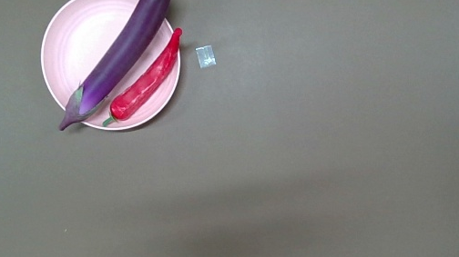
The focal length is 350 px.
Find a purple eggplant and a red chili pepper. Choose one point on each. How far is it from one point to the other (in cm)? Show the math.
Purple eggplant: at (138, 33), depth ≈ 46.5 cm
Red chili pepper: at (128, 102), depth ≈ 50.5 cm
Difference in the image plane ≈ 8.9 cm
Depth difference = 50.5 - 46.5 = 4.0 cm
Distance = sqrt(difference in the image plane^2 + depth difference^2) = sqrt(8.9^2 + 4.0^2) = 9.8 cm
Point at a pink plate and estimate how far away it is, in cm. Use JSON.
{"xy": [82, 31], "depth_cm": 51.2}
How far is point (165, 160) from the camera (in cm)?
54.2
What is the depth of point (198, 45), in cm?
52.5
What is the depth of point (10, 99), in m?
0.53
